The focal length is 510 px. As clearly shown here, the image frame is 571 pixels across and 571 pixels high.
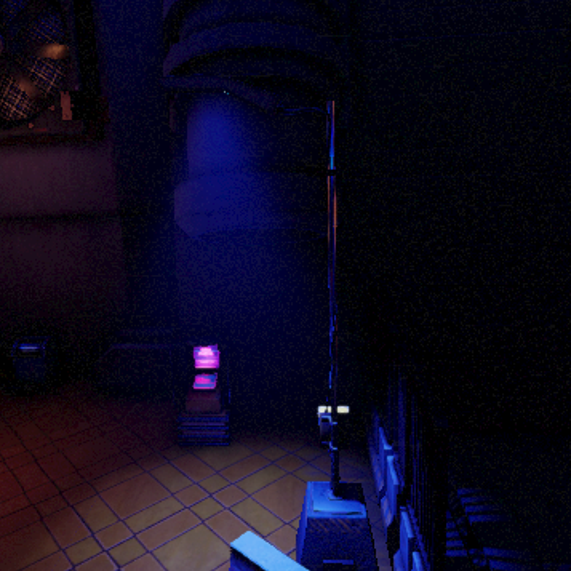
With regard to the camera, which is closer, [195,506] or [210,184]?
[210,184]

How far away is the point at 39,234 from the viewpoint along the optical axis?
12.7 m

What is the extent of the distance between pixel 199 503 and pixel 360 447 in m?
3.15

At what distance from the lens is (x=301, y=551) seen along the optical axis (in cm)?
637

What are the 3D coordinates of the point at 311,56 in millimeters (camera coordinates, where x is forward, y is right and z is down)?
(7051, 336, -3191)

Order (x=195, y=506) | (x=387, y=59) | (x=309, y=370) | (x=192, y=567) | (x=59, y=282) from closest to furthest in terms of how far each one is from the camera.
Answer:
1. (x=192, y=567)
2. (x=195, y=506)
3. (x=387, y=59)
4. (x=309, y=370)
5. (x=59, y=282)

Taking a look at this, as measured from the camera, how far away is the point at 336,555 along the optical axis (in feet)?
20.5

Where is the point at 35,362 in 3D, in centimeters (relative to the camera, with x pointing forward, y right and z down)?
(1228, -611, 186)

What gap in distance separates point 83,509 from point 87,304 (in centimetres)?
620

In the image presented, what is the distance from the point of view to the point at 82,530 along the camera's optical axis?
24.8 ft

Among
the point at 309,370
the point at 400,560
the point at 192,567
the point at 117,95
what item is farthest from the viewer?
the point at 117,95

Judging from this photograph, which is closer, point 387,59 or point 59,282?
point 387,59

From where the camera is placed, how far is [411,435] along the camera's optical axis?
618cm

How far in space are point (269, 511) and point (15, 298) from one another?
29.9ft

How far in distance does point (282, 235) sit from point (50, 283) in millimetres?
7264

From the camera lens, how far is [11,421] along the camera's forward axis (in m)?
10.8

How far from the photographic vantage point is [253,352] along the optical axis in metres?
10.3

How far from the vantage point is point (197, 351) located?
32.8 ft

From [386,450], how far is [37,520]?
5384mm

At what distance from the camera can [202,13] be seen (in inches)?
282

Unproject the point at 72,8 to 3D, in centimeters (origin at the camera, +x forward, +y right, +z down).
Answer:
(1057, -458, -592)

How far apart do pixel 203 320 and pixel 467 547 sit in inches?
232

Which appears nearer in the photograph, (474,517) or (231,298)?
(474,517)
